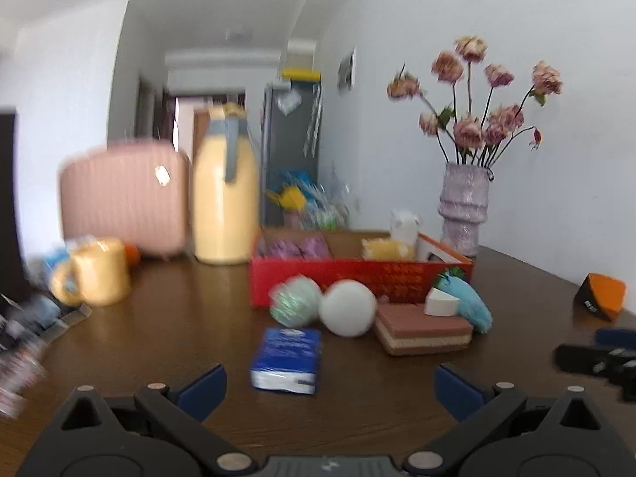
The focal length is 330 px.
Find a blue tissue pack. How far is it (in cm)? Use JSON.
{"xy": [286, 359], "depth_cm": 28.4}
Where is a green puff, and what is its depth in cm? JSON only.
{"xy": [295, 300], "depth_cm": 37.9}
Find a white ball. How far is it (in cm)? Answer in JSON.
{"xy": [348, 307], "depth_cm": 36.4}
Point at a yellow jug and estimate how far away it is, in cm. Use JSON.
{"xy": [225, 190], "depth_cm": 58.1}
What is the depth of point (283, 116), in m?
2.916
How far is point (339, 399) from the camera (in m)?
0.273
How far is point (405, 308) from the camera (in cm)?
38.6
